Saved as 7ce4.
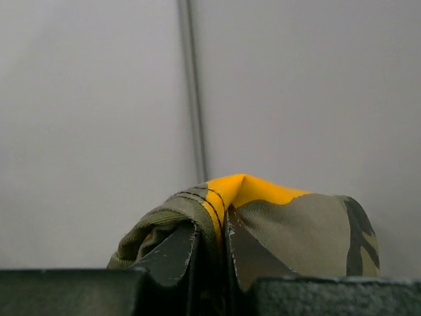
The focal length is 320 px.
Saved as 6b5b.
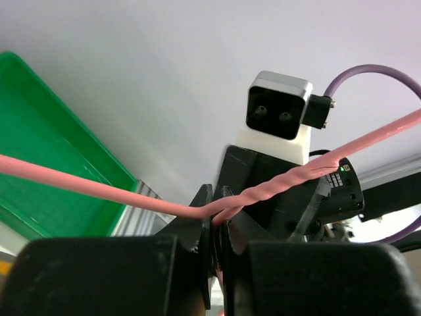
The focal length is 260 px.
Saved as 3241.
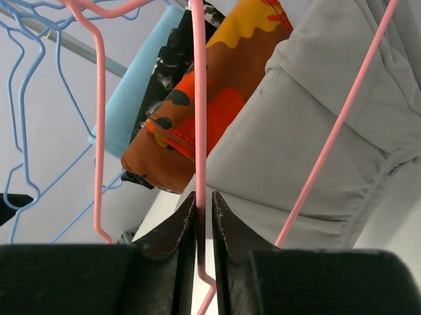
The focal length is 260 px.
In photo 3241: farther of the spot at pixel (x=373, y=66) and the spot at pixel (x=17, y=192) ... the spot at pixel (x=17, y=192)
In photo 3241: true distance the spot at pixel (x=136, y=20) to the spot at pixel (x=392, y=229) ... 684 mm
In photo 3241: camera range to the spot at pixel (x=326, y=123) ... 214 mm
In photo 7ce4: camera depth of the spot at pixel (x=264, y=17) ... 550 mm
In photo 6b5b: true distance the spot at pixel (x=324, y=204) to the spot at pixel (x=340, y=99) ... 383 mm
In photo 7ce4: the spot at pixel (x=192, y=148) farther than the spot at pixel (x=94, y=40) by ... 165 mm
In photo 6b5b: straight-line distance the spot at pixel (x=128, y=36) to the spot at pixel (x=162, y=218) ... 492 mm
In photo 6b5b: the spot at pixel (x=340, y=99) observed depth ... 553 mm
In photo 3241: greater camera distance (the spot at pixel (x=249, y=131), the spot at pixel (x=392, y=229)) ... the spot at pixel (x=392, y=229)
